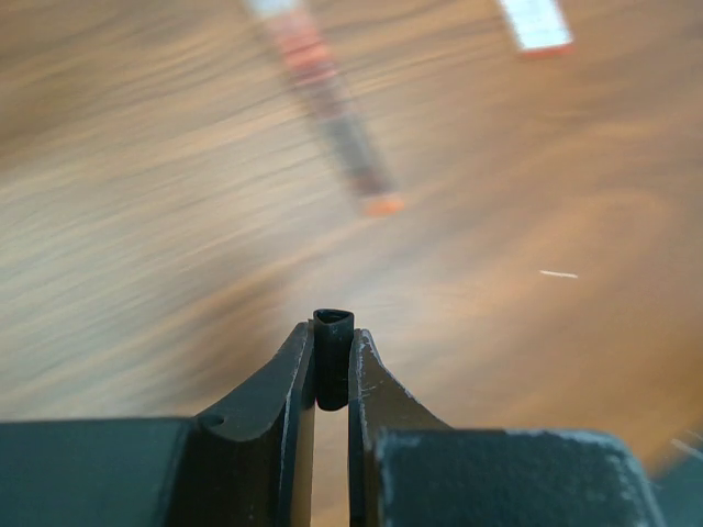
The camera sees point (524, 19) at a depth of 26.1 cm.
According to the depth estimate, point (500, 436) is 3.4 cm from the camera.
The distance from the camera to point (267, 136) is 21.8 cm.
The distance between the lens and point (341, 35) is 22.8 cm.
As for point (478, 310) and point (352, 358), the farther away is point (478, 310).
